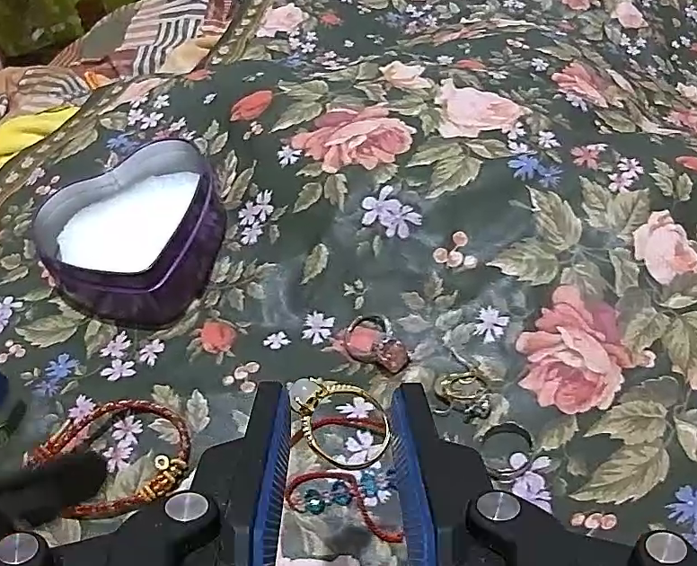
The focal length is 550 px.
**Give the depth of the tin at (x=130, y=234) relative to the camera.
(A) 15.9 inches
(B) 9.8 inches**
(B) 9.8 inches

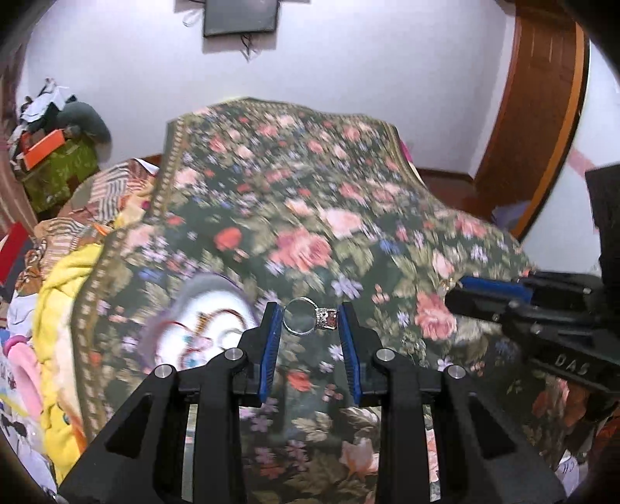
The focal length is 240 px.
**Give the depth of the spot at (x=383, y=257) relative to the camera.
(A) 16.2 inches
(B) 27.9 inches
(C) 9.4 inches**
(C) 9.4 inches

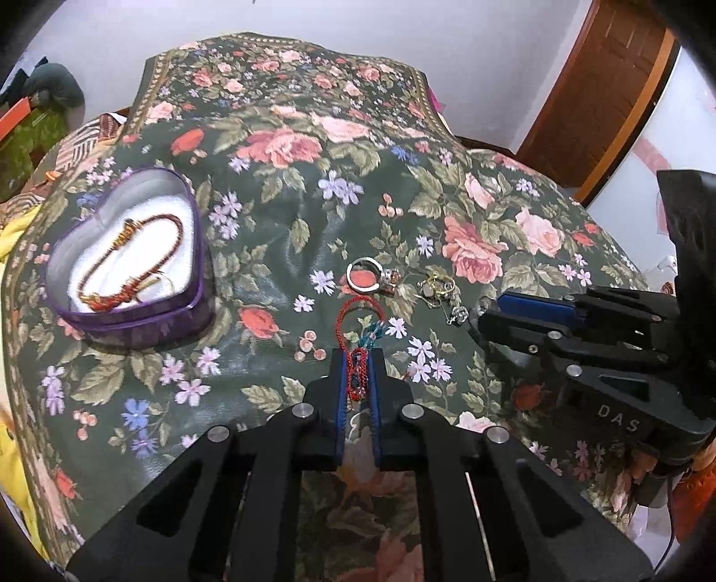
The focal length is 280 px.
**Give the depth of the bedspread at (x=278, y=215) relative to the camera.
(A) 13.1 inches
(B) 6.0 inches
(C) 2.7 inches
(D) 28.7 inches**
(B) 6.0 inches

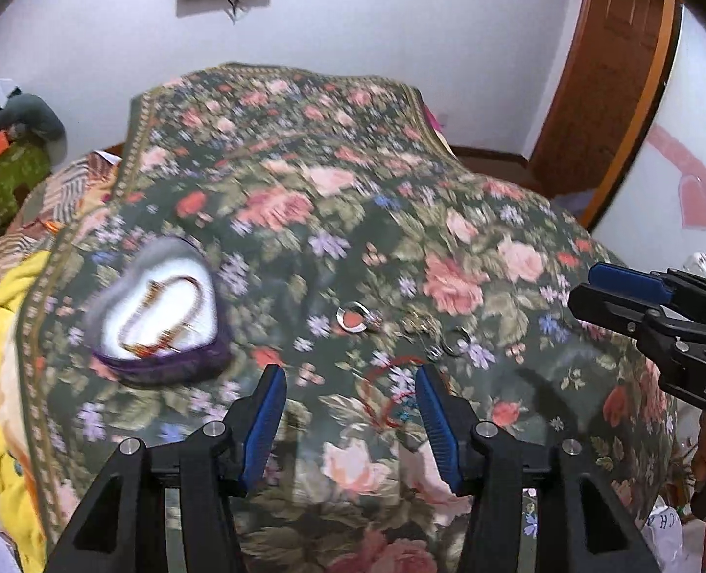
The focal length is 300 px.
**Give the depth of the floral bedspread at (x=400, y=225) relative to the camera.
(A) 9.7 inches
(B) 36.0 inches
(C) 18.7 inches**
(A) 9.7 inches

